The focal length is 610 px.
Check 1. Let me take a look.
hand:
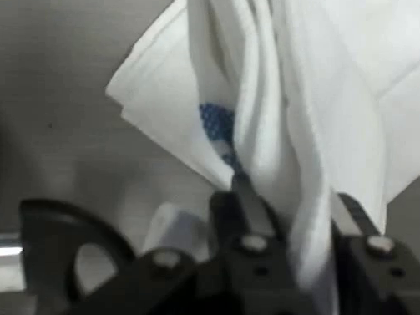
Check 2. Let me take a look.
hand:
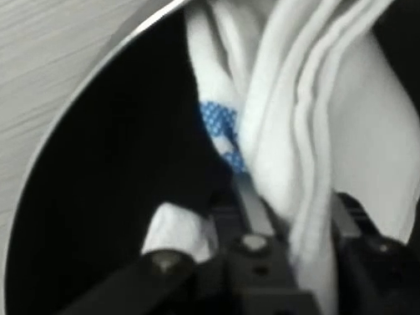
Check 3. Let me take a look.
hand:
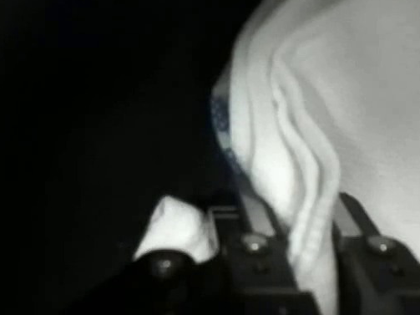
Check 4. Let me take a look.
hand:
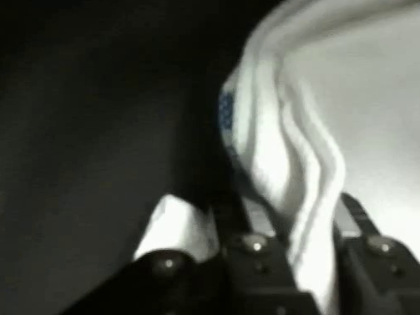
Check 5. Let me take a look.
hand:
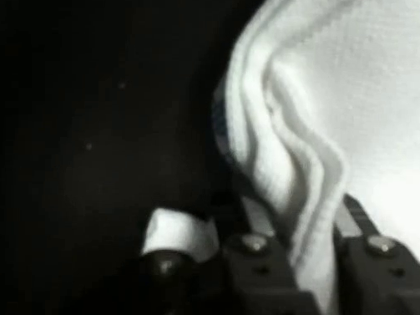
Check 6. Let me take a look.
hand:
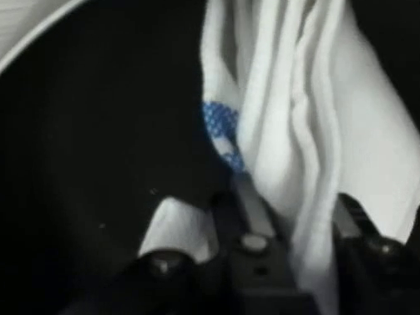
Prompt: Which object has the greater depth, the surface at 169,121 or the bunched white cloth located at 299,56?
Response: When the surface at 169,121 and the bunched white cloth located at 299,56 are compared by camera distance, the farther is the surface at 169,121.

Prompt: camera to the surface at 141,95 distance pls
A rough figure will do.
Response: The distance from the camera to the surface at 141,95 is 261 mm.

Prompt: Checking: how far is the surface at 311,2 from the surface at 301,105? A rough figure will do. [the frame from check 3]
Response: From the surface at 311,2 to the surface at 301,105 it is 28 mm.

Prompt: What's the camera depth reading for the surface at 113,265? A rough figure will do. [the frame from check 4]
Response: The surface at 113,265 lies at roughly 185 mm from the camera.

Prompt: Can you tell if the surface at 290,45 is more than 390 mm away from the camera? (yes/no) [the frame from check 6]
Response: no

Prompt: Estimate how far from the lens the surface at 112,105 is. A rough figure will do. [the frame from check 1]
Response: Judging by eye, the surface at 112,105 is 363 mm from the camera.

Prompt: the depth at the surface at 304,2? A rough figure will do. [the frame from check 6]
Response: The image puts the surface at 304,2 at a depth of 160 mm.

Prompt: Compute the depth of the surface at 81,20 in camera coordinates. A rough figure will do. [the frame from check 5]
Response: In camera coordinates, the surface at 81,20 has a depth of 159 mm.

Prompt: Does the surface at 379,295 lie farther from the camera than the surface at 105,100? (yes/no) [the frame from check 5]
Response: no

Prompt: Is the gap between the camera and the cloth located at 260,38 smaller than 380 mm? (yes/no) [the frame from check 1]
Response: yes

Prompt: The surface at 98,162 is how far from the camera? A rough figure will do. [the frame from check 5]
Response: From the lens, the surface at 98,162 is about 181 mm away.

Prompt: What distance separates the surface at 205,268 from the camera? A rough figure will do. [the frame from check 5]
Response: The range from the camera to the surface at 205,268 is 126 mm.

